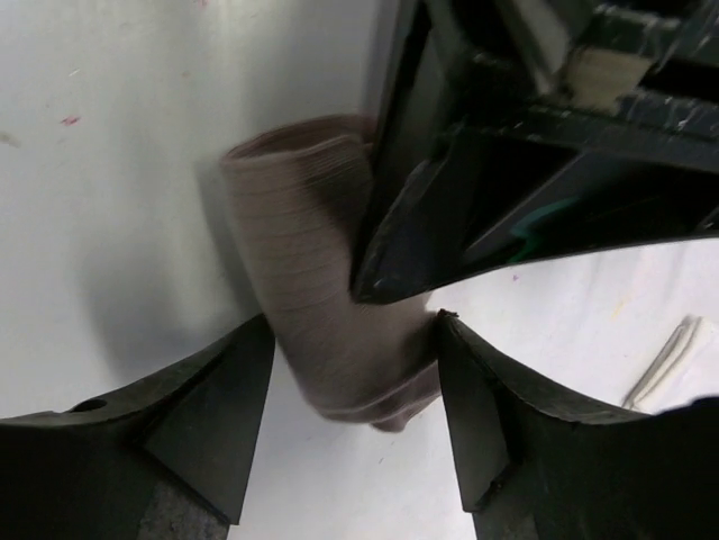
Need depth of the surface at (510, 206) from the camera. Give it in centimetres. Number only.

9.0

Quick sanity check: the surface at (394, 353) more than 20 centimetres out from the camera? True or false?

False.

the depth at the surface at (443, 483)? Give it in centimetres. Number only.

23.8

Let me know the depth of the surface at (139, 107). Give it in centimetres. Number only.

11.1

